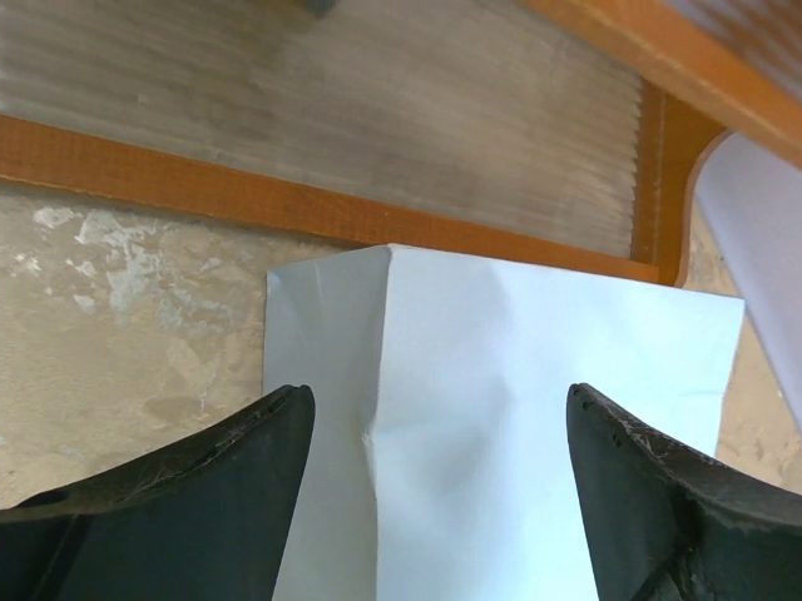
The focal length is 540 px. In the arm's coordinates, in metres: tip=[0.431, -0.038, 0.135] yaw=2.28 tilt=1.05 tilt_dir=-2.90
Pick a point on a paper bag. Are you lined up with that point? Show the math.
Paper bag: at (440, 343)
Going straight down, the gripper lands at: (412, 389)
Gap right in the picture: about 0.009 m
Gap up in the picture: about 0.013 m
Picture right, in the arm's axes = (cos(yaw), sin(yaw)) = (cos(2.28), sin(2.28)) = (-0.651, 0.759)
Picture up, in the arm's axes = (-sin(yaw), cos(yaw)) = (-0.759, -0.651)
Move = gap right * picture right + gap up * picture up = 0.009 * (-0.651, 0.759) + 0.013 * (-0.759, -0.651) = (-0.016, -0.002) m
Target = tip + move = (0.431, -0.038) + (-0.016, -0.002) = (0.415, -0.040) m
Distance to move = sqrt((-0.016)^2 + (-0.002)^2) = 0.016 m
Lined up (within 0.02 m)? 0.016 < 0.02, so yes
